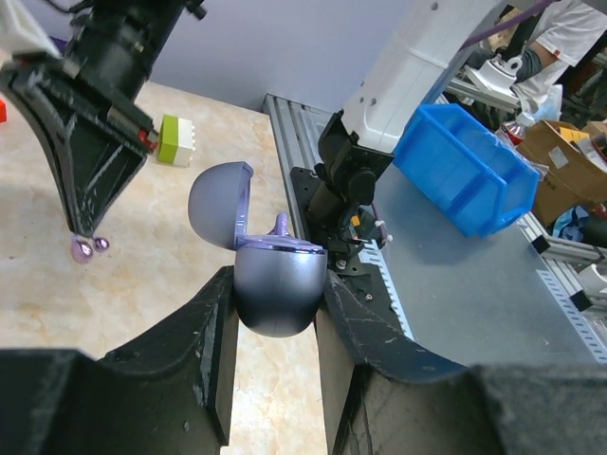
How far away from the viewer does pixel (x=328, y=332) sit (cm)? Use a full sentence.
The distance between the lens and pixel (x=328, y=332) is 8.8 centimetres.

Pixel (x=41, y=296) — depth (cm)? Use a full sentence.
Relative to the camera, pixel (x=41, y=296) sits at a depth of 34.4 centimetres.

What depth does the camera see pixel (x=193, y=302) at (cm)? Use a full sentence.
The range from the camera to pixel (x=193, y=302) is 10.6 centimetres.

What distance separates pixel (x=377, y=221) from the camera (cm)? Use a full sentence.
The z-distance from the camera to pixel (x=377, y=221) is 63.8 centimetres.

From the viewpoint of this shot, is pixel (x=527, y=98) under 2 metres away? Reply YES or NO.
YES

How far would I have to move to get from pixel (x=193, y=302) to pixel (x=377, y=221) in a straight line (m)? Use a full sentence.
Taking depth into account, pixel (x=193, y=302) and pixel (x=377, y=221) are 0.551 metres apart.

